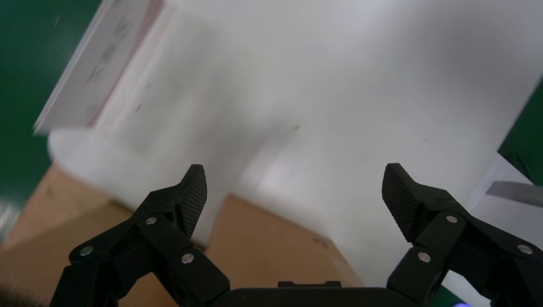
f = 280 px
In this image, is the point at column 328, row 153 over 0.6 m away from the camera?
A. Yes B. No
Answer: B
